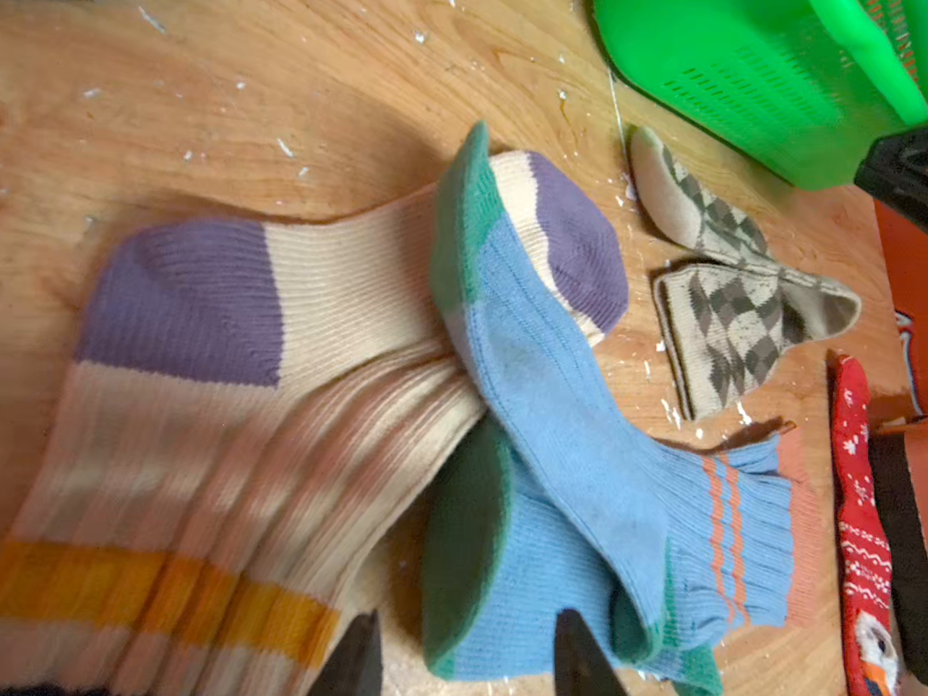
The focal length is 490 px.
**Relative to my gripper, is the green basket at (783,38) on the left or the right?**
Right, that's it.

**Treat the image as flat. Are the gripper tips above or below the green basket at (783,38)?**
The gripper tips appear below the green basket at (783,38) in the image.

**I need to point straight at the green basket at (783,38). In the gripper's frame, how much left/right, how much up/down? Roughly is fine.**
Move the gripper 145 mm to the right and 110 mm up.

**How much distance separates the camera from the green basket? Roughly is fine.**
Its depth is about 218 mm.

